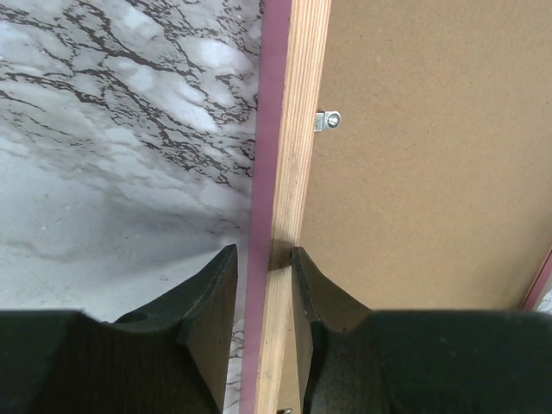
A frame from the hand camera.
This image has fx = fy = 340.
Depth-wise, pixel [266, 350] exceeds pixel [213, 340] by 8.5 centimetres.
The z-distance from the camera to pixel [414, 194] is 19.2 centimetres.
Relative to the camera, pixel [510, 256] sits at a depth of 28.8 centimetres.
As the crow flies, pixel [204, 195] to pixel [159, 94] is 4.3 centimetres.
The photo places pixel [159, 94] at a depth of 11.7 centimetres.
In the comparison between pixel [366, 238] and pixel [204, 195], the closer to the camera is pixel [204, 195].
The vector from pixel [366, 238] to pixel [213, 340] has a length of 11.8 centimetres.
